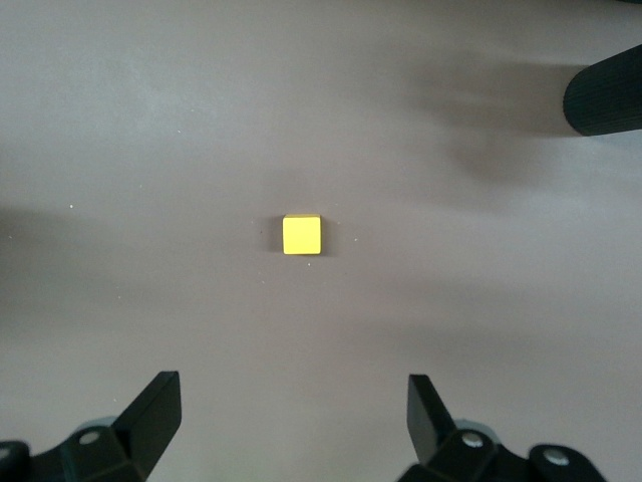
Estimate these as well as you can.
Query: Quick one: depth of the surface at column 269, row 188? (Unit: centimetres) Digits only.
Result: 55.7
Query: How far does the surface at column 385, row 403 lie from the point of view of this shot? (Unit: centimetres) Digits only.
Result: 61.8
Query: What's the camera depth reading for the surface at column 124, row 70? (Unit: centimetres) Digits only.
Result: 52.5
